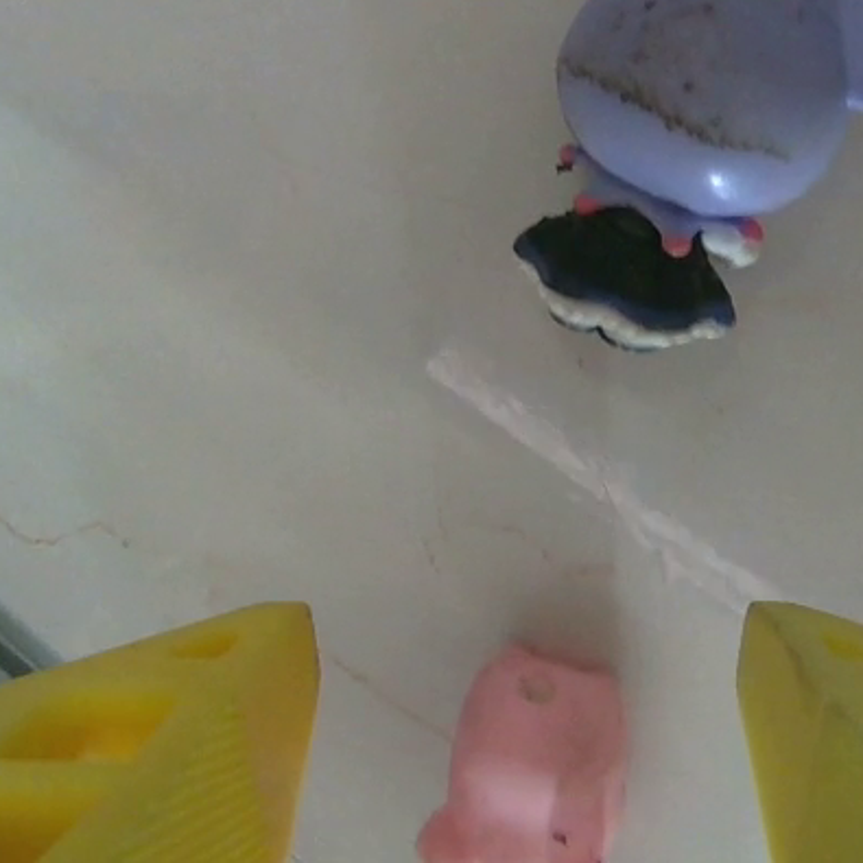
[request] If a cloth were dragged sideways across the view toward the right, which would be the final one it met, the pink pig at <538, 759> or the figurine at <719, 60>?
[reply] the figurine
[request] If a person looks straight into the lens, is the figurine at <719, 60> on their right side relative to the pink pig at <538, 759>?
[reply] no
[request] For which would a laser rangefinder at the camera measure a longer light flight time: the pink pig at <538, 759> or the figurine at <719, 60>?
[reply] the pink pig
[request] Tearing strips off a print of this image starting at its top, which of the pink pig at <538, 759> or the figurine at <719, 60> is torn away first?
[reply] the figurine
